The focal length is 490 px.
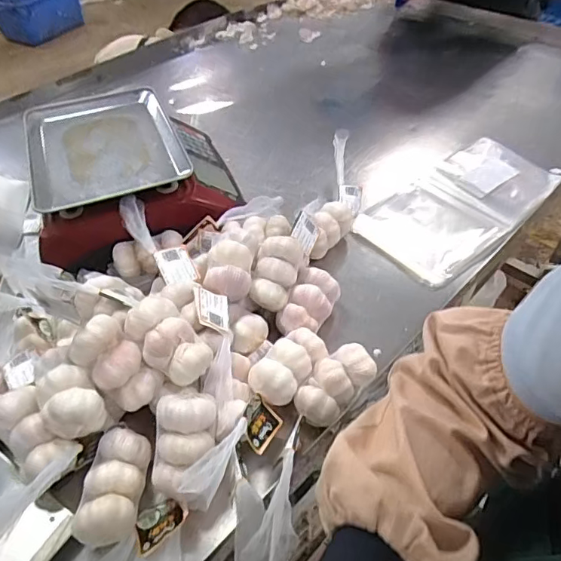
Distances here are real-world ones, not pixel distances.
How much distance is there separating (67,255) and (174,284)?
21.8 centimetres

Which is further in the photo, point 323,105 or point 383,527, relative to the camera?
point 323,105

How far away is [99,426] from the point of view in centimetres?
52.9

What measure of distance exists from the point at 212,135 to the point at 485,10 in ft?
2.874

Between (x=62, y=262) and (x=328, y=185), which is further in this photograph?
(x=328, y=185)

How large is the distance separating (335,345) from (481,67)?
980 millimetres

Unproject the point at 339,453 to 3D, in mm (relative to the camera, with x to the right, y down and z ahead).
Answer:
(40, 118, 338)

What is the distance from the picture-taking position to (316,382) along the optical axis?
23.10 inches

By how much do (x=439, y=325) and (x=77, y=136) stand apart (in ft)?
2.355

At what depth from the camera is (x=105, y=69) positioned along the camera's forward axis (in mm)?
1236

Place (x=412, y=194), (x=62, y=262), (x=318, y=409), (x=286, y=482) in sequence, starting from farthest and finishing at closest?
(x=412, y=194) > (x=62, y=262) > (x=318, y=409) > (x=286, y=482)

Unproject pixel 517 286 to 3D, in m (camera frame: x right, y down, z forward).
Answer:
(0.816, 0.022, 1.699)

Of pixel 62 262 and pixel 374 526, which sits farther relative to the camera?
pixel 62 262

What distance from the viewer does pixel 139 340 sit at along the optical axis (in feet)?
1.891

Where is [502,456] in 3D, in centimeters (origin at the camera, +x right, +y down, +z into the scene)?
(15.2, 12.0, 33.8)

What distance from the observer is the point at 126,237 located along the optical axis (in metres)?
0.746

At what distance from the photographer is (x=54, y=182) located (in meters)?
0.756

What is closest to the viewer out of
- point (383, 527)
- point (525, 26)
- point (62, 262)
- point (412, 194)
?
point (383, 527)

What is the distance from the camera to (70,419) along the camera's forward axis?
51.3 centimetres

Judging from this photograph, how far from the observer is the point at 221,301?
631 mm

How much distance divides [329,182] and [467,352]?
0.624 meters

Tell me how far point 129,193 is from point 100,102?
12.66 inches

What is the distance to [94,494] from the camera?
0.516 meters
